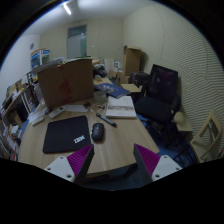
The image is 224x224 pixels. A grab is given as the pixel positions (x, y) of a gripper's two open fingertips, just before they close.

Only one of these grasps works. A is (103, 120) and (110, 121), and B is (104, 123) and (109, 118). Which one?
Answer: B

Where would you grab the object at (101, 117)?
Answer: [[101, 123], [113, 119]]

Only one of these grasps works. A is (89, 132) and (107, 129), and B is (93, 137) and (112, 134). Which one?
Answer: A

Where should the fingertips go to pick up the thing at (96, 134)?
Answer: [[89, 132], [106, 132]]

